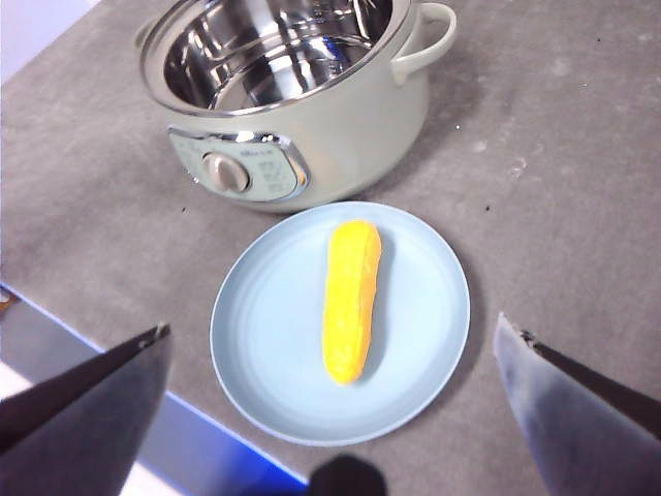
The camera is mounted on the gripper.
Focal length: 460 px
### Judging by the image, which way, down or up, should the corn go to reach the light-blue plate located at (274, 377)?
down

### what side of the gripper is the light-blue plate located at (274, 377) on, horizontally speaking, in this image?
left

### What direction should the gripper shift laterally to get farther from the corn?
left

### In the direction the gripper is pointing, would moving 4.3 inches leave the fingertips short of the light-blue plate located at (274, 377)? True or false?
true

